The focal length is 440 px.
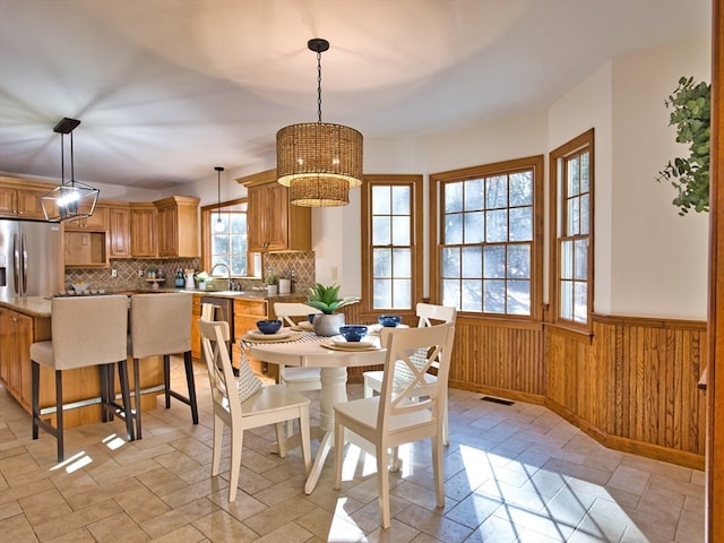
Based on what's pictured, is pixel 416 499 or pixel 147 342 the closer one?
pixel 416 499

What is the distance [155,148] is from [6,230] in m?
2.36

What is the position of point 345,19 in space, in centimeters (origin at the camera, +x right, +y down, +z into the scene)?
(-9, -139, 244)

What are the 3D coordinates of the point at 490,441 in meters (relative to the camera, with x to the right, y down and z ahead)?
(0.91, 1.20, 3.11)

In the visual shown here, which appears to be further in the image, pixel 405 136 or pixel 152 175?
pixel 152 175

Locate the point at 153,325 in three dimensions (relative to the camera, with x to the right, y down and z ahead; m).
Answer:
(-1.57, 0.40, 3.31)

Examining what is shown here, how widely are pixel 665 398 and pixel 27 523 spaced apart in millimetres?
3671

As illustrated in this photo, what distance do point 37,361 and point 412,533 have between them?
2.79m

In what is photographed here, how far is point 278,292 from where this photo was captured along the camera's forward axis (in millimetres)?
5316

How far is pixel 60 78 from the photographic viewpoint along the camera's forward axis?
315 cm

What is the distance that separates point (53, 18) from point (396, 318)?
2.60 m

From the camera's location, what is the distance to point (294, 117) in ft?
13.2

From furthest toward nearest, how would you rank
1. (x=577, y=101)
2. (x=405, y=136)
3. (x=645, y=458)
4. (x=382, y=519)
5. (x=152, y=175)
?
1. (x=152, y=175)
2. (x=405, y=136)
3. (x=577, y=101)
4. (x=645, y=458)
5. (x=382, y=519)

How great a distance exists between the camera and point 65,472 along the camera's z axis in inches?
106

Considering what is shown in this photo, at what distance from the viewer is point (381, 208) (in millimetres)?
4711

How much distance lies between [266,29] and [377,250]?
260 centimetres

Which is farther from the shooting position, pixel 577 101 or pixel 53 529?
pixel 577 101

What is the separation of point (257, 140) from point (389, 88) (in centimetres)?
193

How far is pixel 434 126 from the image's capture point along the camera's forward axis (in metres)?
4.27

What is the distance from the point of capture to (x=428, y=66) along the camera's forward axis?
3.02 m

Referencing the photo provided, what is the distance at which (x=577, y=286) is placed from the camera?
11.6 ft

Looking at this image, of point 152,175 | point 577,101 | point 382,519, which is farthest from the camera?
point 152,175

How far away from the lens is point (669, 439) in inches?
111
